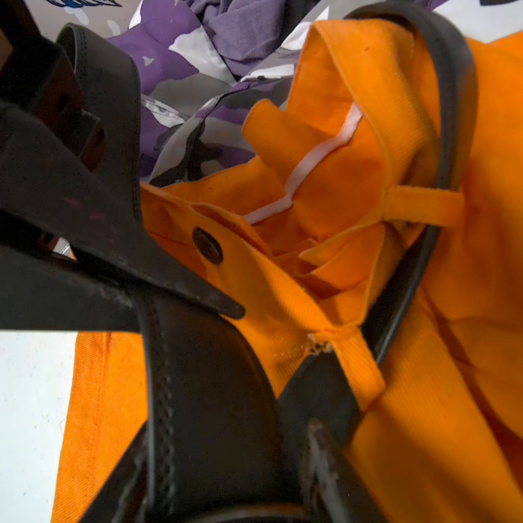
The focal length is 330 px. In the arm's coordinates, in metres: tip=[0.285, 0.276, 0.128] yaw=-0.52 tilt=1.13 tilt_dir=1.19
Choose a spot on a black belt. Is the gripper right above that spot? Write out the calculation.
Black belt: pixel (202, 390)
Where the gripper would land: (234, 436)
Gap right in the picture ~ -0.001 m
Gap up in the picture ~ 0.005 m
Picture right, in the arm's axes = (cos(yaw), sin(yaw)) = (cos(-0.52), sin(-0.52)) = (0.868, -0.497)
Picture up, in the arm's axes = (-sin(yaw), cos(yaw)) = (0.497, 0.868)
Move = gap right * picture right + gap up * picture up = -0.001 * (0.868, -0.497) + 0.005 * (0.497, 0.868) = (0.002, 0.005) m
Goal = tip + move = (0.285, 0.276) + (0.002, 0.005) = (0.287, 0.281) m
Distance to move = sqrt(0.002**2 + 0.005**2) = 0.005 m
Lined up (within 0.02 m)? 0.005 < 0.02, so yes
